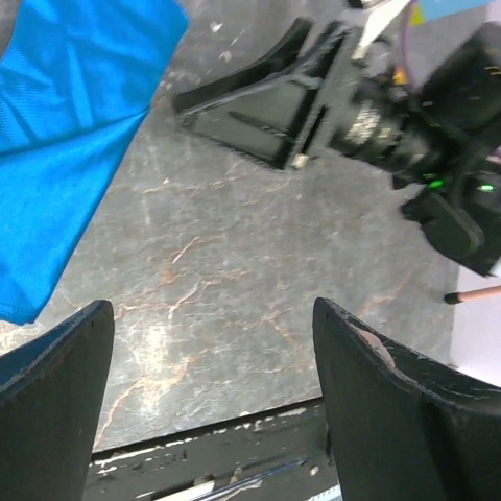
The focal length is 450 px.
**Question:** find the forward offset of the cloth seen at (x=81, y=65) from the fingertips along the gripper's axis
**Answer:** Approximately 7.9 in.

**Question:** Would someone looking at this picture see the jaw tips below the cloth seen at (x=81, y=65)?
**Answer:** Yes.

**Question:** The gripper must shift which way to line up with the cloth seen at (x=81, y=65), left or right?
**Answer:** Left.

